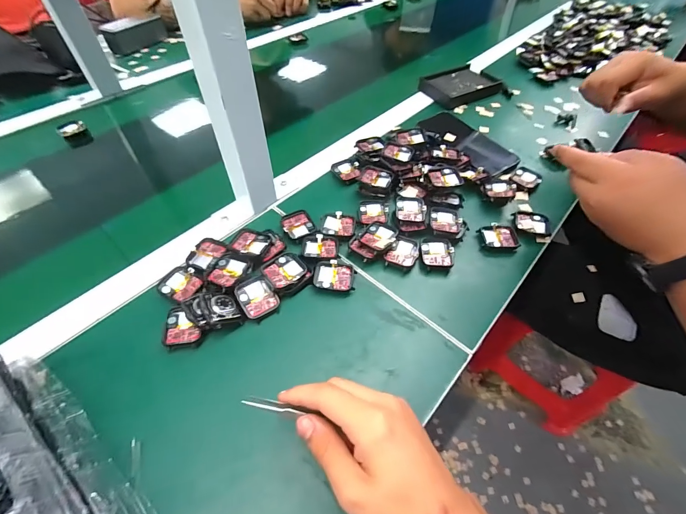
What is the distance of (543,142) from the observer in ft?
1.776

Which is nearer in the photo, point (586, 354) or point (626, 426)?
point (586, 354)

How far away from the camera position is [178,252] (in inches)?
14.71

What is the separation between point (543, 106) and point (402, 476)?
67.3cm

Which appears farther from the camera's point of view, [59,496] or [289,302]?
[289,302]

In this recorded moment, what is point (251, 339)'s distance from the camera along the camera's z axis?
1.066 ft

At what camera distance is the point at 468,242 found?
0.402m

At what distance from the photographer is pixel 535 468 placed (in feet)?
2.884

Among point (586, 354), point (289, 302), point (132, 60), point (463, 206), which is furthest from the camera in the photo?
point (132, 60)

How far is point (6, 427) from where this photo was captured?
0.208m

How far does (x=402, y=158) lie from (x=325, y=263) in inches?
7.72

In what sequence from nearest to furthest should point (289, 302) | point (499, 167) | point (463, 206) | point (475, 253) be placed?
point (289, 302), point (475, 253), point (463, 206), point (499, 167)

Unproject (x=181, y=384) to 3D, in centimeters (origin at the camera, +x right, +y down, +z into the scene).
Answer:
(-14.6, 11.5, 29.4)

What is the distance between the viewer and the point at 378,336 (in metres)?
0.329

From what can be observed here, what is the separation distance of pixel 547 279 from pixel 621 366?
184mm

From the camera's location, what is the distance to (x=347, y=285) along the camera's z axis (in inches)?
14.02

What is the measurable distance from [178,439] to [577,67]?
36.95 inches

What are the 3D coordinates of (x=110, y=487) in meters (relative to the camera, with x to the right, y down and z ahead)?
(-0.169, 0.168, 0.237)

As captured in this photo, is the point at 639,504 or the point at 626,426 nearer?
the point at 639,504

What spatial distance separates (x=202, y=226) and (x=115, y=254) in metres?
0.120

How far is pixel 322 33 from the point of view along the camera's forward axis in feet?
3.005

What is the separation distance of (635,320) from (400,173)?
0.440 m

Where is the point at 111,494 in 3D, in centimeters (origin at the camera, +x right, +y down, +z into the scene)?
(-16.5, 16.9, 23.2)
